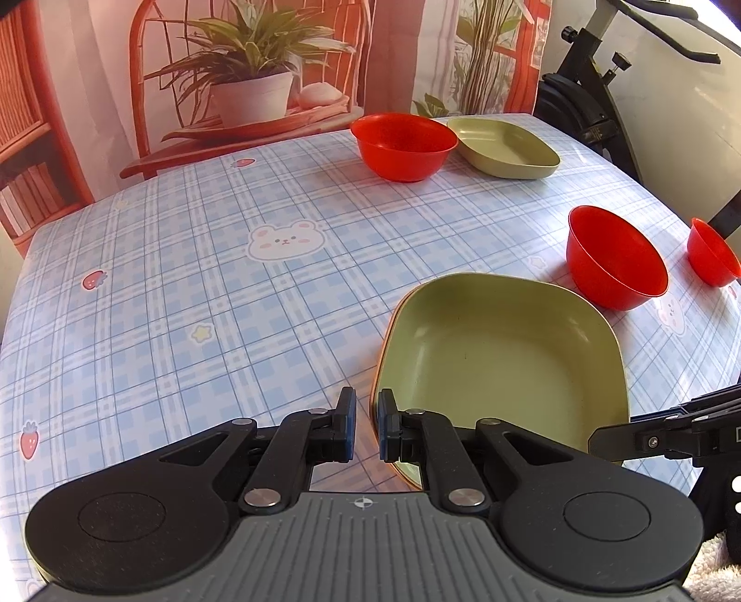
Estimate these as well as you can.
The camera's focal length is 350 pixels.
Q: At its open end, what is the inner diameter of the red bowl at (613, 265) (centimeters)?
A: 11 centimetres
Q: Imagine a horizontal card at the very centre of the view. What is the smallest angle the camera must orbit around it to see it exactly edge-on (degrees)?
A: 50°
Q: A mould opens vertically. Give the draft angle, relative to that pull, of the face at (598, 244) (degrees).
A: 27°
